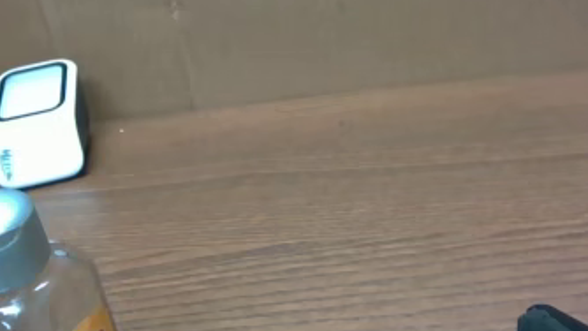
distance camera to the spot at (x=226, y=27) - 59.9 cm
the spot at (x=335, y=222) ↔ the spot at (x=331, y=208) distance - 1.8 cm
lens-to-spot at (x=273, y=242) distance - 42.1 cm
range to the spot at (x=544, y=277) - 35.9 cm
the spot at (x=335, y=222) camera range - 43.3 cm
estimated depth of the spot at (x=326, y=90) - 63.0 cm
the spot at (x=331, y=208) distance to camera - 44.9 cm
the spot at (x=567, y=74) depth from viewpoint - 59.1 cm
